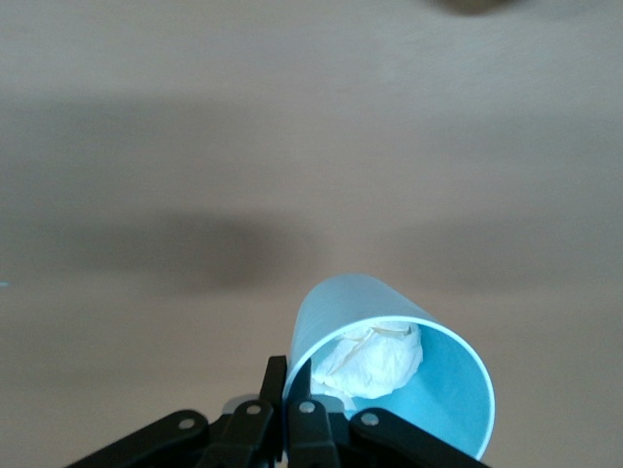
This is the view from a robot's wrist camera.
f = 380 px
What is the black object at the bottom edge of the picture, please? A black gripper
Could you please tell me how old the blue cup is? I'm sorry, but I can't tell the cup's age from a photo.
Range to point (31,415) (meters)? around 0.377 m
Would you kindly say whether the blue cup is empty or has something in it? The blue cup has something crumpled and white inside it.
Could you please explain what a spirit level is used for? A spirit level is used to check whether a surface is perfectly horizontal or vertical.
